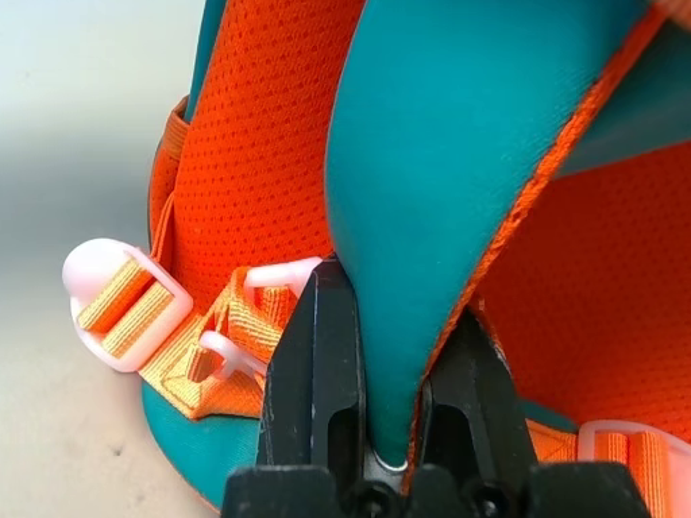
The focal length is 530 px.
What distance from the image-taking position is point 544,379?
138 millimetres

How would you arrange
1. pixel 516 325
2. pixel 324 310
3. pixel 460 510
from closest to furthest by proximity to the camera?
pixel 460 510, pixel 324 310, pixel 516 325

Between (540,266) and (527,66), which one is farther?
(540,266)

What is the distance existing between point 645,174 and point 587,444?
0.07 meters

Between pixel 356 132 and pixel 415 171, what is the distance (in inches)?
0.53

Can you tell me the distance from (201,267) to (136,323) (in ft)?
0.08

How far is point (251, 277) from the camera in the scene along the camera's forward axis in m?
0.14

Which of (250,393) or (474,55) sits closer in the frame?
(474,55)

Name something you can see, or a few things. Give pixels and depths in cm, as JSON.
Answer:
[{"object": "teal padded strap", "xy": [474, 119], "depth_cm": 7.5}]

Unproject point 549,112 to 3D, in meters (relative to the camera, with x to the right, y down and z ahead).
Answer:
(0.027, -0.020, 0.071)

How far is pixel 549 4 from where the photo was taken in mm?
69

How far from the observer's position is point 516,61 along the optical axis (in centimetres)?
7.1

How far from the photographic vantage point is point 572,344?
0.13 m

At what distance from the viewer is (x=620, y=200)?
114mm

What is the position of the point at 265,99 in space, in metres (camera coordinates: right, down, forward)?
(-0.020, -0.041, 0.132)

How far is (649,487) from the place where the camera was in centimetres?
12.6

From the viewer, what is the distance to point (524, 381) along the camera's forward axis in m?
0.14
